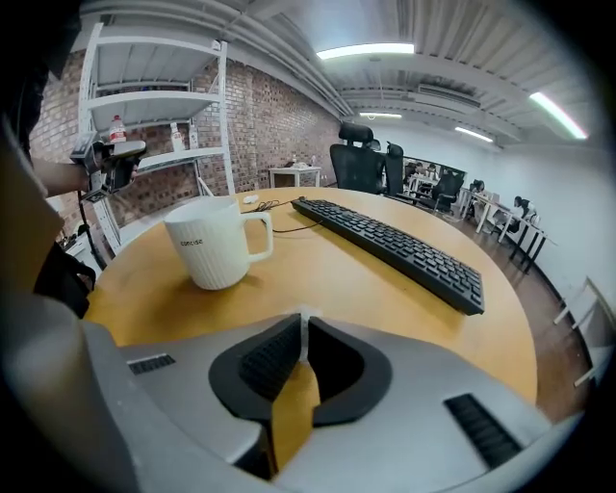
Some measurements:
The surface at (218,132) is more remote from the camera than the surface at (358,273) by 108 centimetres.
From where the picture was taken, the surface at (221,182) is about 155 centimetres away.
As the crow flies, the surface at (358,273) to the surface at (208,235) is 18 centimetres.
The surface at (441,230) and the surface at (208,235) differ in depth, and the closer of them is the surface at (208,235).
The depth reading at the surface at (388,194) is 140 centimetres.
